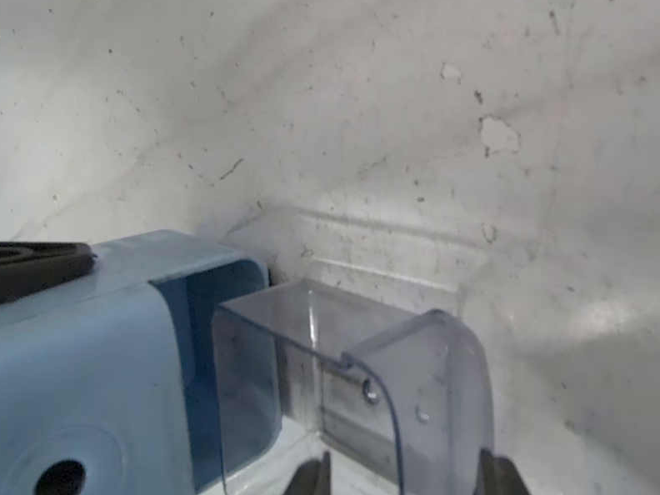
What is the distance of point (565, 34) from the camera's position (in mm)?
89

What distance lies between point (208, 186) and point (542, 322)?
0.111 m

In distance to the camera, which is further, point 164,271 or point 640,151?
point 164,271

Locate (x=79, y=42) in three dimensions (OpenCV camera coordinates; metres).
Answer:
(-0.096, -0.076, 0.224)

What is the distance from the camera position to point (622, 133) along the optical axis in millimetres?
87

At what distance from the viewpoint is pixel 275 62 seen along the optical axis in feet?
0.473

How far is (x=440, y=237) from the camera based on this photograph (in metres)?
0.120

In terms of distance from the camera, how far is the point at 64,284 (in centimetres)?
14.3

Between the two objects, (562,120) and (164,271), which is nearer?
(562,120)

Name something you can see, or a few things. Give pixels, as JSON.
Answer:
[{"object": "clear plastic tray", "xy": [380, 405]}]

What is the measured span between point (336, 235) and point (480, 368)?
0.155 feet

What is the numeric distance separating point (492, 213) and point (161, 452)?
88 mm

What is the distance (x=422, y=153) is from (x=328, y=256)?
41mm

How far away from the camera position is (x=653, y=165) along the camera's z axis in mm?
85

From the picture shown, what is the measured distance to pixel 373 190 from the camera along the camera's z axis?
5.14 inches

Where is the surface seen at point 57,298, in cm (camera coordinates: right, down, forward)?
(-5.9, 0.9, 13.5)

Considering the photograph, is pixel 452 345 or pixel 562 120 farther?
pixel 452 345

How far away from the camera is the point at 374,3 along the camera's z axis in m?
0.117
